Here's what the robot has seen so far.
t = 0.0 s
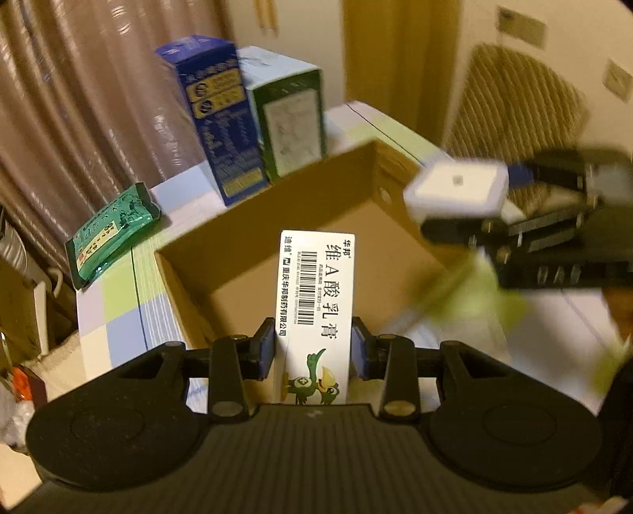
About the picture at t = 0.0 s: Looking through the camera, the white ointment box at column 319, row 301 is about 0.135 m away.
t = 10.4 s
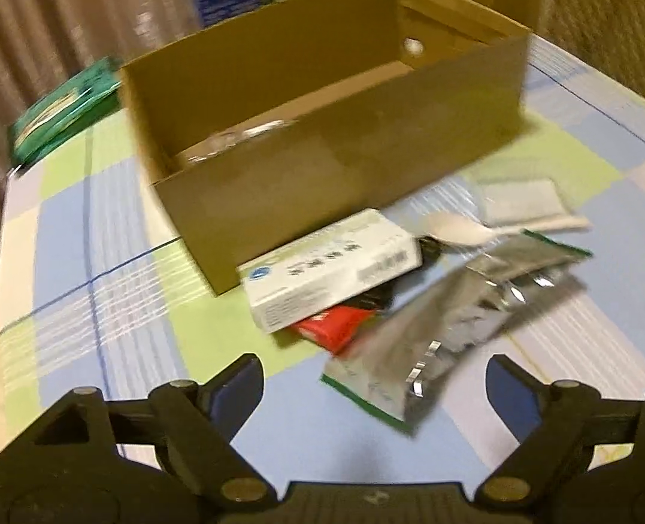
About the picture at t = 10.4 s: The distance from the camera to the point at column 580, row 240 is 0.336 m.
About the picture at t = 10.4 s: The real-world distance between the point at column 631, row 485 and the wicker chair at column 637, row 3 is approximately 1.029 m.
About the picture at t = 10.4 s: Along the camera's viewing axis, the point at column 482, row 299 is 0.259 m out.
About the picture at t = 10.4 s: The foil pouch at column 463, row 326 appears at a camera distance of 0.266 m.
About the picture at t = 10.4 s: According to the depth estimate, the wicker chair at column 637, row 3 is 0.645 m from the camera.
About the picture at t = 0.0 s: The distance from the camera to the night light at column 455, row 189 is 0.170 m.
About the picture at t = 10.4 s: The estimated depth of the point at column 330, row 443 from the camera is 0.275 m.
